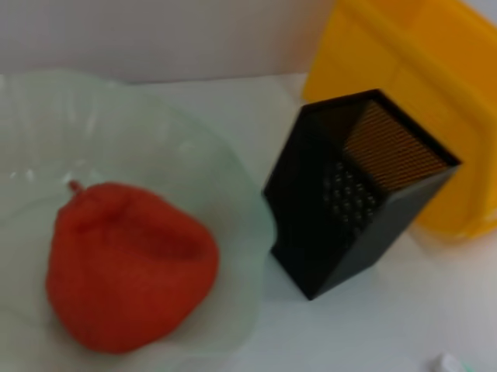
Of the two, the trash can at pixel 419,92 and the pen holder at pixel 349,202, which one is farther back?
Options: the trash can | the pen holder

the trash can

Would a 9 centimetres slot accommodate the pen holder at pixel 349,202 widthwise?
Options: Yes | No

No

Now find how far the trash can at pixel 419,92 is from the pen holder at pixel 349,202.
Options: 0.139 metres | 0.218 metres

0.139 metres

